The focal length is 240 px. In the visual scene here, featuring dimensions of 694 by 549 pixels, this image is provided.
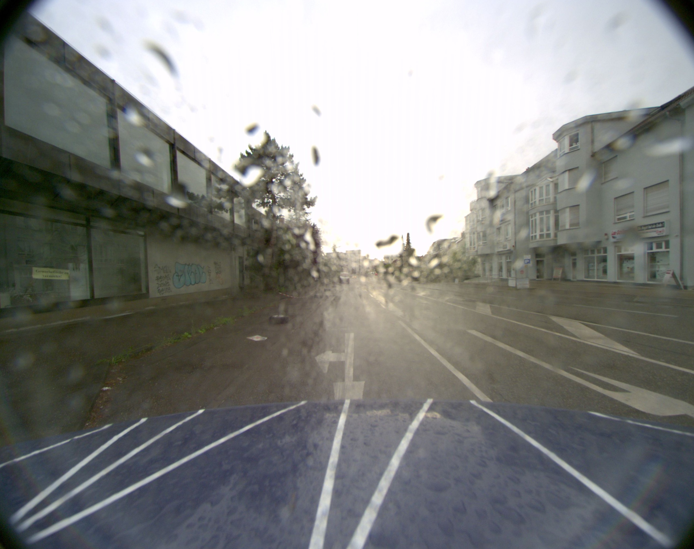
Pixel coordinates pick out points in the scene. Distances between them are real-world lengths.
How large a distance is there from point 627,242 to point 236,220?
85.7ft

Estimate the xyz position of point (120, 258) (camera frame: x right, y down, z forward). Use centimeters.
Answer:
(-994, -82, 1063)

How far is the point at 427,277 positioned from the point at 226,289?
34233 mm

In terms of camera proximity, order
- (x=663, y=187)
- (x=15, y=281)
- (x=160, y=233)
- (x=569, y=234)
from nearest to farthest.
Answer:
(x=15, y=281) → (x=160, y=233) → (x=663, y=187) → (x=569, y=234)

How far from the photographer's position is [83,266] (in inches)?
303

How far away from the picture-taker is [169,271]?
1122cm

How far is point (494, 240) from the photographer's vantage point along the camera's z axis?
2887 cm

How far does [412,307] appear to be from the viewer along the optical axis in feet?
37.7

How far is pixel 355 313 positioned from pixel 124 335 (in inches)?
294

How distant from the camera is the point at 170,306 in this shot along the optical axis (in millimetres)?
11257

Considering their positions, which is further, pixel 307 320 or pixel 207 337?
pixel 307 320

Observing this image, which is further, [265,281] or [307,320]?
[265,281]

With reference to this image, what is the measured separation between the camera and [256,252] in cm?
2125

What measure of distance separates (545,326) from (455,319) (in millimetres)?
2395

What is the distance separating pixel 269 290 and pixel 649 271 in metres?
25.0

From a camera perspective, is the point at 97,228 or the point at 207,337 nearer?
the point at 207,337

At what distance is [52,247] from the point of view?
1596 cm

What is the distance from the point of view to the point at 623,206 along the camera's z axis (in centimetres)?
1604

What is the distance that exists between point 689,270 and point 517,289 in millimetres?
7461

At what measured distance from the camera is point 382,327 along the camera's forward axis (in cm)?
761

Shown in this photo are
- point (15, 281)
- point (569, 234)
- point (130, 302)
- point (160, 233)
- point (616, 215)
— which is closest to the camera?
point (15, 281)

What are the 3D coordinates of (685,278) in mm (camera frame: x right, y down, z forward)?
(17371, 78, 12555)

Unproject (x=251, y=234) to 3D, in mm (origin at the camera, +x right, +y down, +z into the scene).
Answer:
(-6915, -2997, 17291)
